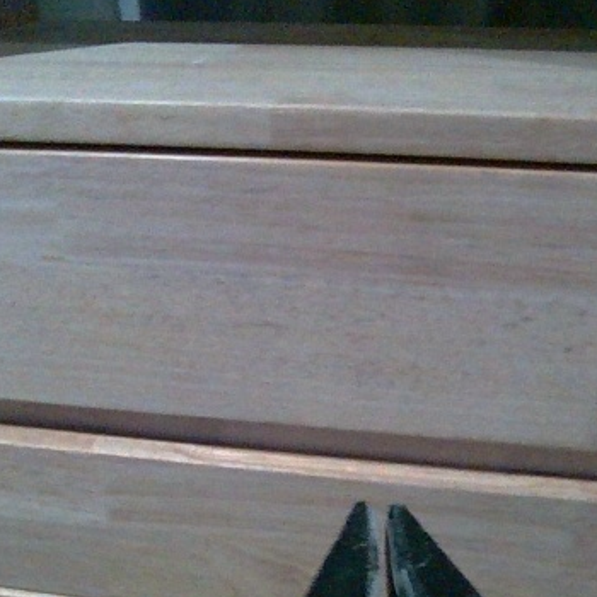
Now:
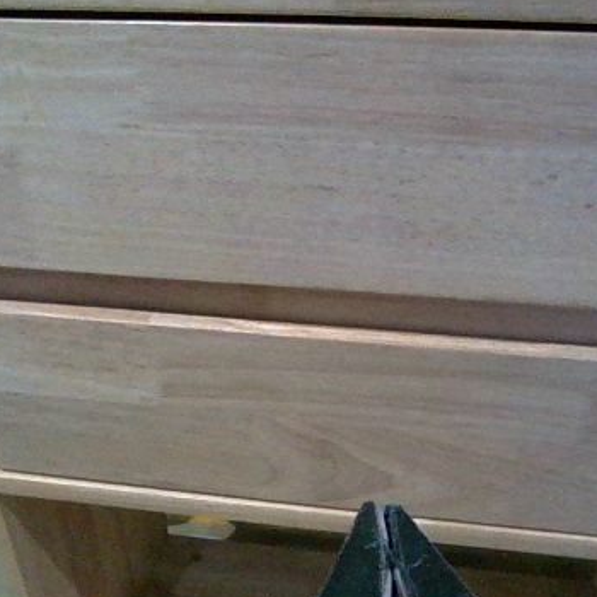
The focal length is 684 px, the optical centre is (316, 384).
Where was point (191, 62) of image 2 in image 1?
[115, 195]
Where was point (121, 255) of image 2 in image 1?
[56, 384]
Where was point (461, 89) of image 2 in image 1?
[420, 229]
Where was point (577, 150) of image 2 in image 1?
[553, 294]
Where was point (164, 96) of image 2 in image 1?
[88, 229]
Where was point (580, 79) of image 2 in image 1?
[555, 221]
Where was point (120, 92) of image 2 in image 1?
[39, 225]
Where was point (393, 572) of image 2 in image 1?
on the gripper
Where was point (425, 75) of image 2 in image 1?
[378, 214]
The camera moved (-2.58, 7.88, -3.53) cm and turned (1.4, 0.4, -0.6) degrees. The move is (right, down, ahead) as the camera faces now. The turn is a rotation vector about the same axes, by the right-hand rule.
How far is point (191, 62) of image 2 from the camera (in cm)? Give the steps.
Same point in image 1: (115, 195)
Lens distortion: small
Corrected for the turn = (115, 195) rotated by (-1.4, -0.4, 0.6) degrees = (113, 210)
Parallax in y = 210 - 62 = 148 px
Pixels from centre = 210 - 384 = -174 px
Depth = (focal length × move down - pixels from centre × move ahead) / parallax = (684 × 7.88 - (-174) × (-3.53)) / 148 = (5389.92 - 614.22) / 148 = 4775.7 / 148 = 32.3 cm
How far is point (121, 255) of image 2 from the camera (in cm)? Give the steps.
Same point in image 1: (56, 384)
Lens distortion: small
Corrected for the turn = (56, 384) rotated by (-1.4, -0.4, 0.6) degrees = (50, 398)
Parallax in y = 398 - 255 = 143 px
Pixels from centre = 398 - 384 = 14 px
Depth = (focal length × move down - pixels from centre × move ahead) / parallax = (684 × 7.88 - 14 × (-3.53)) / 143 = (5389.92 - (-49.42)) / 143 = 5439.34 / 143 = 38.0 cm
